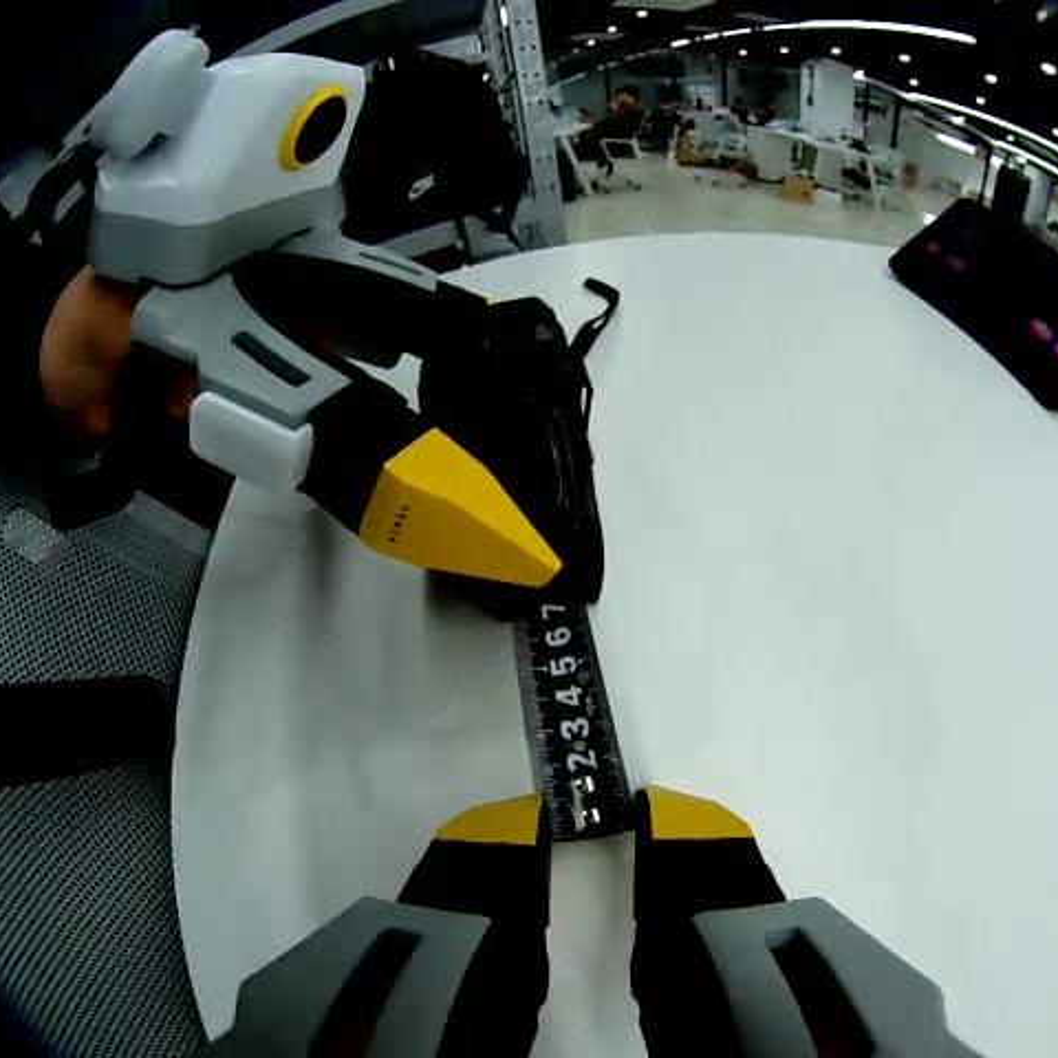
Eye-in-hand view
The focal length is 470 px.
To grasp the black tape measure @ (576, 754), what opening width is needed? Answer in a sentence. From the image, the width of the black tape measure @ (576, 754) is estimated at 2.4 cm.
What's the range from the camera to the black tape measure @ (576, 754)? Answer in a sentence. The camera sees the black tape measure @ (576, 754) at a depth of 11.3 cm.
